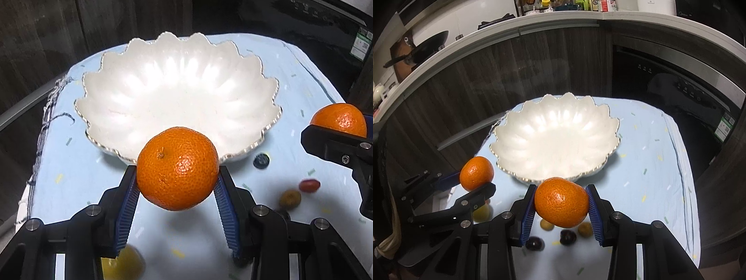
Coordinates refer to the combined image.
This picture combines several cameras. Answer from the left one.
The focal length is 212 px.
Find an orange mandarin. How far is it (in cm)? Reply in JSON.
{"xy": [178, 168], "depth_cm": 9.9}
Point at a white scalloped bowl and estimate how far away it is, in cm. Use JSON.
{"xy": [179, 103], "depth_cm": 34.4}
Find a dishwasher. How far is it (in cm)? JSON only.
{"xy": [282, 16], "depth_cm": 49.7}
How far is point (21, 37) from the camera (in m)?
0.367
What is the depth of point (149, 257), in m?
0.189
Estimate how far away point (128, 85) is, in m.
0.358
